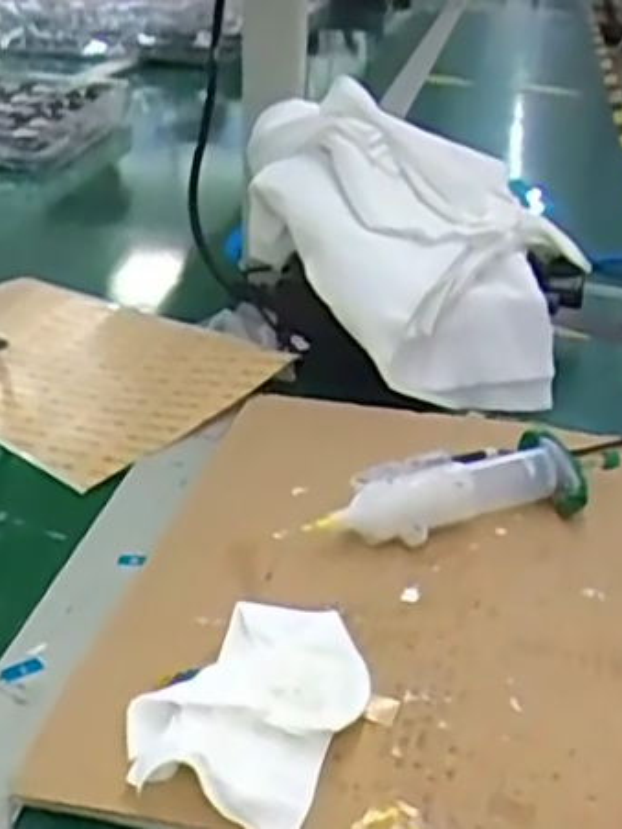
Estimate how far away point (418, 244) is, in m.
0.67
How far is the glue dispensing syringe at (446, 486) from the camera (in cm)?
55.4
